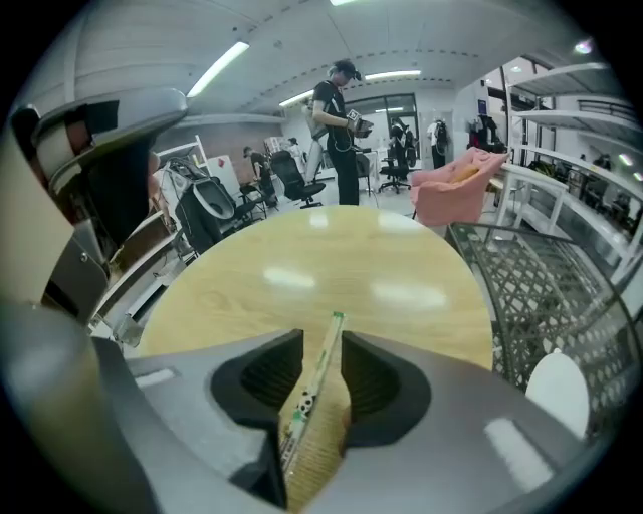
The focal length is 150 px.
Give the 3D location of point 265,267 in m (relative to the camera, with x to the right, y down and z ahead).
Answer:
(-0.111, 0.021, 0.274)

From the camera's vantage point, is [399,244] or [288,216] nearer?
[399,244]

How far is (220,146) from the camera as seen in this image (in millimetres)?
2493

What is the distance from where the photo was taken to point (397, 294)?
175 mm

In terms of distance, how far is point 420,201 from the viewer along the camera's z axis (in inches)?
39.88

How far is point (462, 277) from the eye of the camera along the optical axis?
163 millimetres

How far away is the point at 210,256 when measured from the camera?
37.0 centimetres

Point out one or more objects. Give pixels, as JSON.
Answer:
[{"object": "thin sleeved stick", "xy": [319, 381]}]

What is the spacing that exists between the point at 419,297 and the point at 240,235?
0.476 m

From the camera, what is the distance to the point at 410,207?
83.87 inches

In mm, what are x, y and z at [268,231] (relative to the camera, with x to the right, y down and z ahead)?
(-156, -71, 406)

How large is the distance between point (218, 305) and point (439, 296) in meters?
0.329

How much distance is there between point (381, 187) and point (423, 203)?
221.8 cm

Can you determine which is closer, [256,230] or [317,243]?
[317,243]

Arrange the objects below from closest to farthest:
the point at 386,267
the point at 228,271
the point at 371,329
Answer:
the point at 371,329, the point at 386,267, the point at 228,271

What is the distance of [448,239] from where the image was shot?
352mm

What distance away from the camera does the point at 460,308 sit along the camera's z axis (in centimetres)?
13.4

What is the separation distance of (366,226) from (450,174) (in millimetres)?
1509
